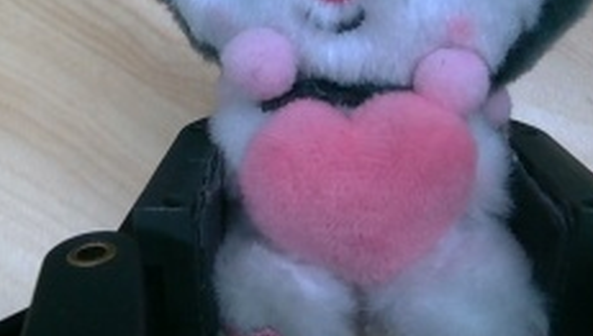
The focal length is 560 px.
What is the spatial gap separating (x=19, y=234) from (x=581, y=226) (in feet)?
0.59

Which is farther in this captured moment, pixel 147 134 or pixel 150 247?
pixel 147 134

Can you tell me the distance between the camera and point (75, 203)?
194 mm

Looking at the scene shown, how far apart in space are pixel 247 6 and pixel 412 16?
2.1cm

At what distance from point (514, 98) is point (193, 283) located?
16.0 cm

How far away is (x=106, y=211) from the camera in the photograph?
19.4cm

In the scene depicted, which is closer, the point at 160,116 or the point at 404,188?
the point at 404,188

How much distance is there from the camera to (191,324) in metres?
0.07

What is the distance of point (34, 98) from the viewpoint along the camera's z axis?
199 millimetres

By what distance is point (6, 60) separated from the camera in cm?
20.1

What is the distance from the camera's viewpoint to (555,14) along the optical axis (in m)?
0.07

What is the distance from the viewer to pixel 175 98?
199mm

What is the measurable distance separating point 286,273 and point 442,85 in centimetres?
2.9

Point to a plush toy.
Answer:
(360,101)

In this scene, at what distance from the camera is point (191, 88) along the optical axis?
199 millimetres

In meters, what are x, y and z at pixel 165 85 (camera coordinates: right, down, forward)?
(-0.047, -0.029, 0.199)

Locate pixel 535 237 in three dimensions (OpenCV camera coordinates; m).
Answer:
(0.034, 0.010, 0.078)
